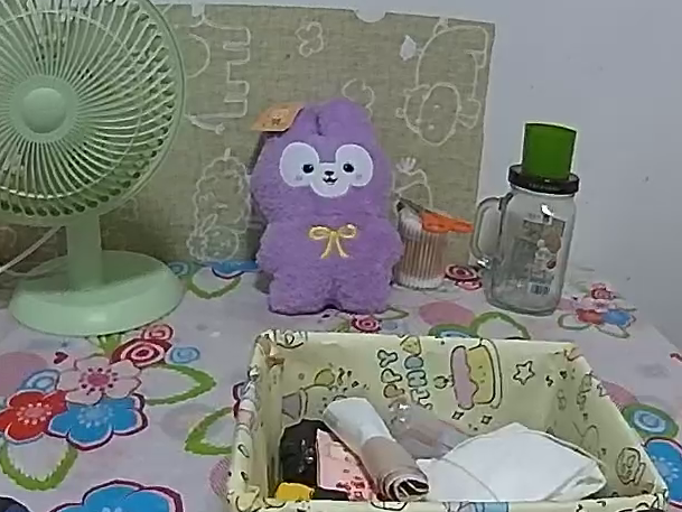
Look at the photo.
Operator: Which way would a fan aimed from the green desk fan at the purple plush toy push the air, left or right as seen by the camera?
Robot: right
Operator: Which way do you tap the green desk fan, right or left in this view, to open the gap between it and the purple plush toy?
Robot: left
